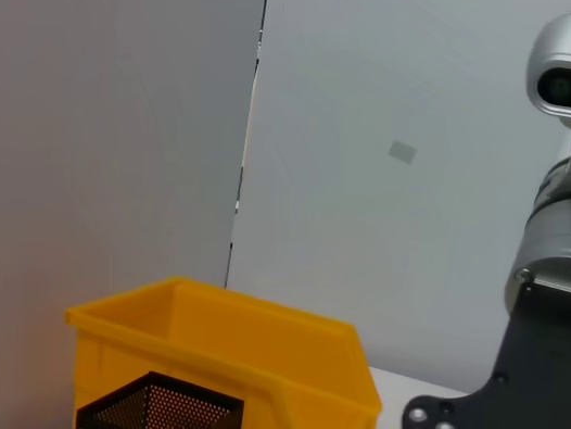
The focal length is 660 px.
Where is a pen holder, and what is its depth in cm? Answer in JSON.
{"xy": [155, 408], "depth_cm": 43.5}
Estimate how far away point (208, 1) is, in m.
0.695
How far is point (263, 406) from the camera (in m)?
0.437
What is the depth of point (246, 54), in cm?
79.3
